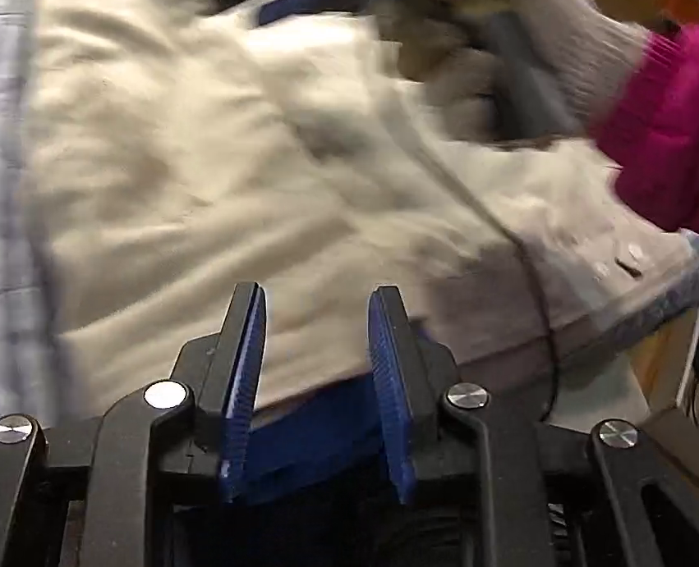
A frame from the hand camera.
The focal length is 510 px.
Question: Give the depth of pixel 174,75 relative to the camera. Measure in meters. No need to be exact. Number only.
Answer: 0.27

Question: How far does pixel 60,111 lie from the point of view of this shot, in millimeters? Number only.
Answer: 220

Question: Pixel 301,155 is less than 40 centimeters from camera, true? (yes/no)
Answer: Yes

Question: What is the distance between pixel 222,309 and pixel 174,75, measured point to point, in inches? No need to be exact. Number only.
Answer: 6

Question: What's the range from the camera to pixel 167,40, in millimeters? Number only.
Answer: 282

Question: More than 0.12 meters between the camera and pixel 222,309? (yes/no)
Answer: Yes

